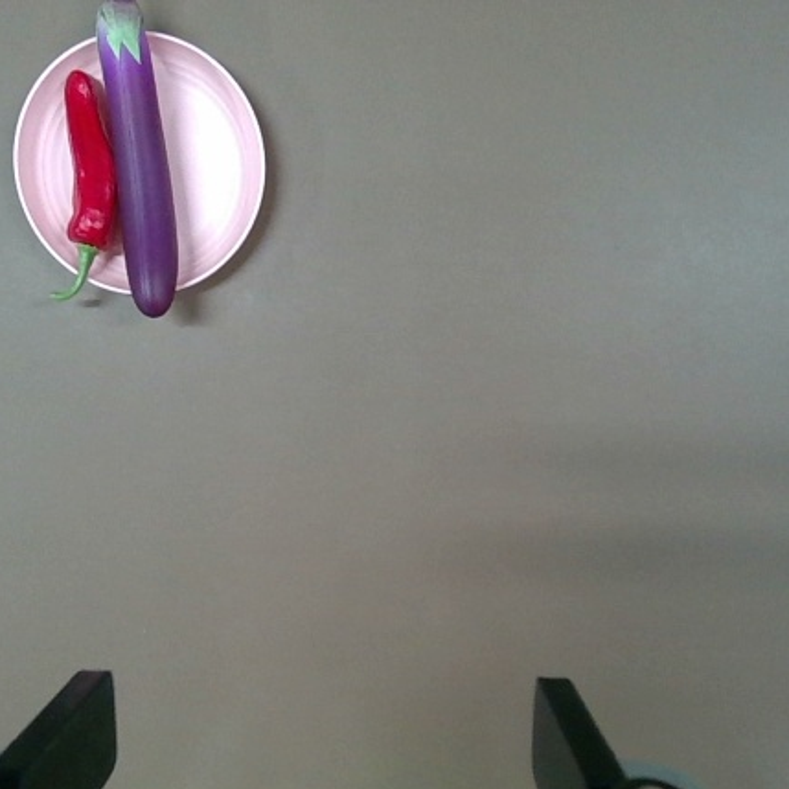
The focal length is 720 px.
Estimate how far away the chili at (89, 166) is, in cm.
54.4
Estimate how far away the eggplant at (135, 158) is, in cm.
53.0
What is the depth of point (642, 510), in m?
0.619
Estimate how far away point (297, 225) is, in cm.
58.4
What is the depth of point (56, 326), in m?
0.599
